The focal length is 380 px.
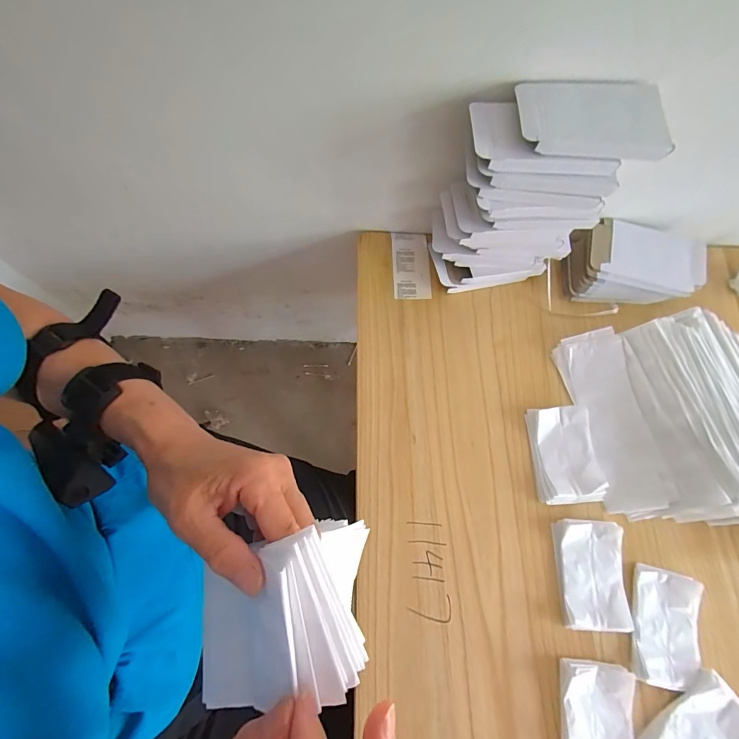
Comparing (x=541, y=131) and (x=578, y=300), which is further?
(x=578, y=300)

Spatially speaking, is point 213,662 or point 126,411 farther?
point 126,411

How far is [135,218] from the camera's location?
0.631 meters

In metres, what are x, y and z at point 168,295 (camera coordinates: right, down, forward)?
(-0.431, -0.159, 0.824)

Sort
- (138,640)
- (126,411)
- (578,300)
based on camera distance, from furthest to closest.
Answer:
1. (578,300)
2. (138,640)
3. (126,411)

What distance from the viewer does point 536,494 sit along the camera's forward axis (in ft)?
1.746

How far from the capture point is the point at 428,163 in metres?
0.512

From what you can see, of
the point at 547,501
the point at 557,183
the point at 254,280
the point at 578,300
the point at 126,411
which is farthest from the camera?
the point at 254,280

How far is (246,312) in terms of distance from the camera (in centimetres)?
90.8

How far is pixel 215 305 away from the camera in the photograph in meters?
0.873

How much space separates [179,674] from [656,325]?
71.2 cm

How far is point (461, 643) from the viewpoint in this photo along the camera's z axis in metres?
0.475

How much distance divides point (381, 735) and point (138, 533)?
29.6 cm

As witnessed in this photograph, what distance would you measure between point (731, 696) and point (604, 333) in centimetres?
46.2

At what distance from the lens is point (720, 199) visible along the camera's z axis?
0.601 metres

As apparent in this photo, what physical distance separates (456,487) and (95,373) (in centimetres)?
43.8

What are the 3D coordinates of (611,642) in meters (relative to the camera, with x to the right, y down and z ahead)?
(0.300, 0.339, 0.477)

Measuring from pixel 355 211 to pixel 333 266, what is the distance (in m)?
0.138

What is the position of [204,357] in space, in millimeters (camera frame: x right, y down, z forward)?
(-449, -32, 1050)

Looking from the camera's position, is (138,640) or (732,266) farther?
(732,266)

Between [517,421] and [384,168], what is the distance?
0.402m

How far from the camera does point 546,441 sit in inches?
21.52

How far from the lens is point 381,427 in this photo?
1.795 ft
